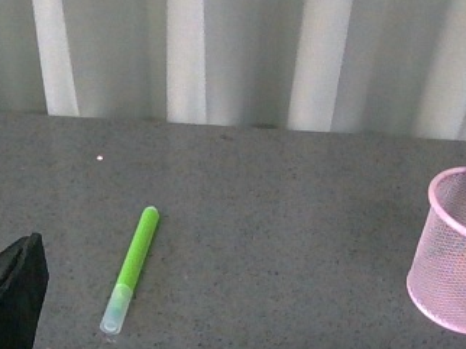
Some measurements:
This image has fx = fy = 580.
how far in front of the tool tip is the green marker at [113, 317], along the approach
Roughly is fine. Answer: The green marker at [113, 317]: 22 centimetres.
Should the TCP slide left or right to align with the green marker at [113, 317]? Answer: The answer is left.
